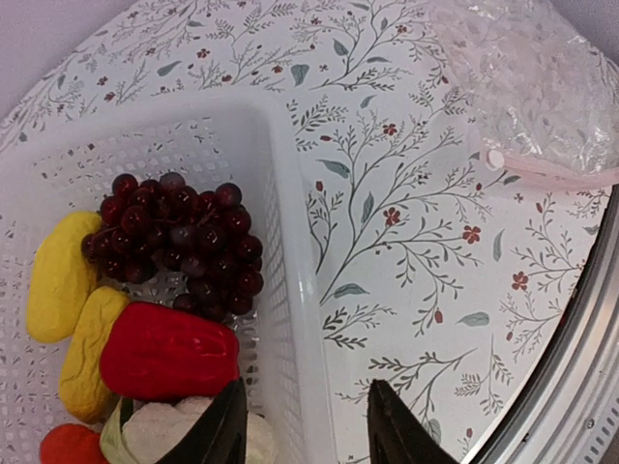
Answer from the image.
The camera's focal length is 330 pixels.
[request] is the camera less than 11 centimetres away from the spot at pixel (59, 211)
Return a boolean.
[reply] False
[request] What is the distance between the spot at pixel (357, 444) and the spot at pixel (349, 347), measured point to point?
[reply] Roughly 7.9 centimetres in a straight line.
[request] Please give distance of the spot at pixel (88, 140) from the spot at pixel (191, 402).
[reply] The distance is about 18.8 centimetres.
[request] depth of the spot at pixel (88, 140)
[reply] Roughly 19.3 centimetres from the viewpoint.
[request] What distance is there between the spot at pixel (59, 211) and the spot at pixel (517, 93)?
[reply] It's about 49.5 centimetres.
